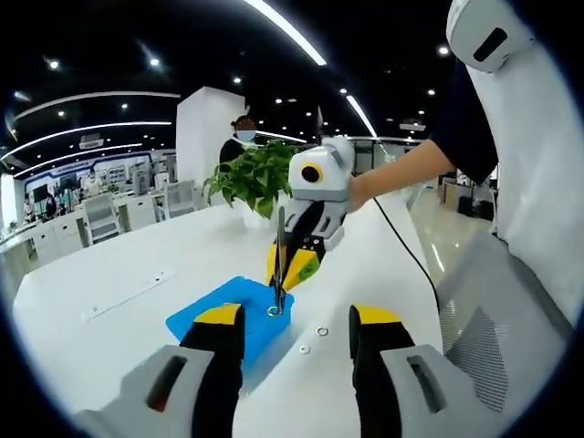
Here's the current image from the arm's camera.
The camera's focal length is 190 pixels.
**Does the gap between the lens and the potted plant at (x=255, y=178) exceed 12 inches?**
Yep

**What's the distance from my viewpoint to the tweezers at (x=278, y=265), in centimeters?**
19.7 centimeters

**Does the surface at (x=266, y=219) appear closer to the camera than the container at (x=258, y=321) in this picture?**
Nope

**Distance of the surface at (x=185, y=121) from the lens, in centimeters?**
293.4 centimeters

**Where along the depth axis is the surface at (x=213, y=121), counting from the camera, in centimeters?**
290.2 centimeters

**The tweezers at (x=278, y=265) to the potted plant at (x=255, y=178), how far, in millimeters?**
501 millimeters

